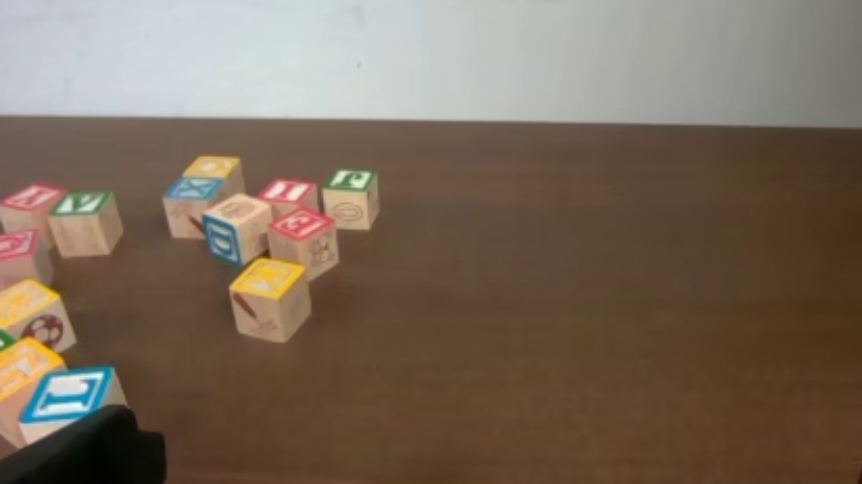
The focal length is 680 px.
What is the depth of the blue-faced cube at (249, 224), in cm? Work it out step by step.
Physical span ≈ 4.5 cm
Opposite edges: (209, 245), (272, 213)
Span in the image = √((272 − 209)² + (245 − 213)²) = 71 px
Distance from the camera = focal length × physical span ÷ span in the image = 680 × 4.5 ÷ 71 = 43.1 cm
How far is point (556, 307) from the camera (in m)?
0.390
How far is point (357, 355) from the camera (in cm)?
35.3
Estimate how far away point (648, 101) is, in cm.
61.8
